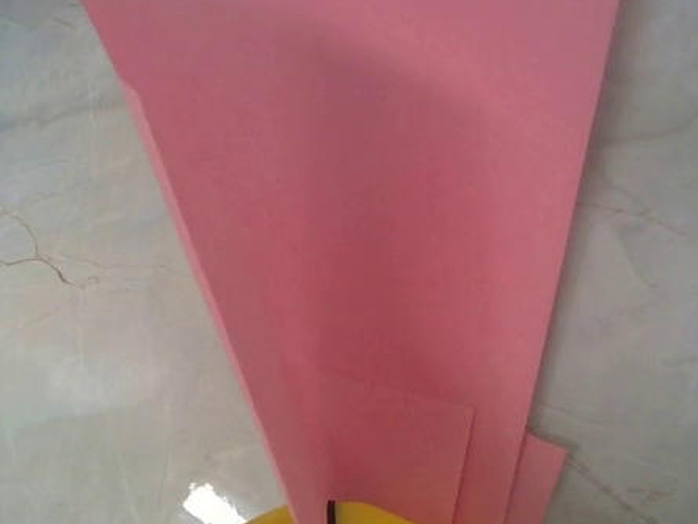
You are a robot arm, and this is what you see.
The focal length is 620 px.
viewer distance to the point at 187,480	11cm.
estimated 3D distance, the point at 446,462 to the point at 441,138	5cm.
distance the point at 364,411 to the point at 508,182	4cm.
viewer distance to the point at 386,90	11cm.
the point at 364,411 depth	10cm.
